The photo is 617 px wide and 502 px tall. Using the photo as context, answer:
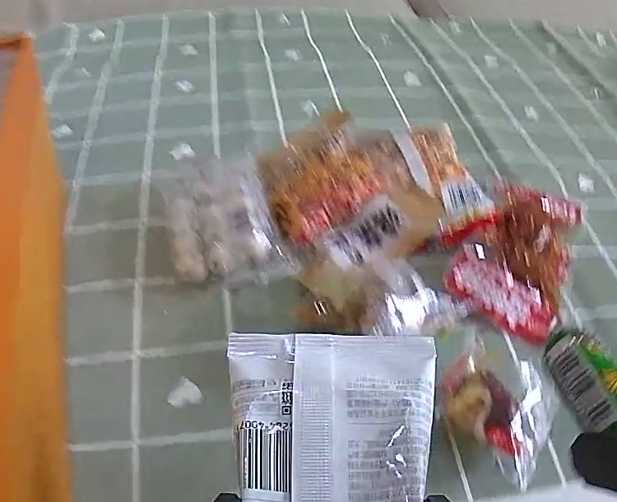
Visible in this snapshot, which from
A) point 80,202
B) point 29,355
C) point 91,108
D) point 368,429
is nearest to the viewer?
point 368,429

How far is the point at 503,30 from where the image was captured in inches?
25.12

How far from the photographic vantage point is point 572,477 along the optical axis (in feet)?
0.824

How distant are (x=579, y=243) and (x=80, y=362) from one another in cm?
30.8

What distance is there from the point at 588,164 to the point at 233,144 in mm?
270

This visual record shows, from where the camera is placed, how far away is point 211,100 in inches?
18.76

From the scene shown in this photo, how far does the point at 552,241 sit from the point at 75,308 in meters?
0.282

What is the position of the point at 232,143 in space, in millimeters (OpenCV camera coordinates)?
(-54, -77, 431)

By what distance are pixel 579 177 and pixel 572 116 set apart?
0.328 ft

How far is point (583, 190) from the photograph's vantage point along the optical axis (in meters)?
0.417

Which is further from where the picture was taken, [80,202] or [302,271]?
[80,202]

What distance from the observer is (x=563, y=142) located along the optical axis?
0.464 m

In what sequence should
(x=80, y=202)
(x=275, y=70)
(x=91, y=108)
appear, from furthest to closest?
(x=275, y=70)
(x=91, y=108)
(x=80, y=202)

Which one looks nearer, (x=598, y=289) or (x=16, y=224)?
(x=16, y=224)

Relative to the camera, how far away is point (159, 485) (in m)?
0.243

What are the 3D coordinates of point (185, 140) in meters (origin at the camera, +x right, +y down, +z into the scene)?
(-0.088, -0.081, 0.432)

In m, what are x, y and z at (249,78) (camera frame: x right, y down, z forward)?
(-0.050, -0.147, 0.505)

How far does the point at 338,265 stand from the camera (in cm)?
31.9

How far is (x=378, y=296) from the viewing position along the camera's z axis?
0.269 metres

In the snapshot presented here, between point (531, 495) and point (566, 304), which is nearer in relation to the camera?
point (531, 495)

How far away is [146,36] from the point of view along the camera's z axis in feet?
1.889

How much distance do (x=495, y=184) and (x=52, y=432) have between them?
316mm

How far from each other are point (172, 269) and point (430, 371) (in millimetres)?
206
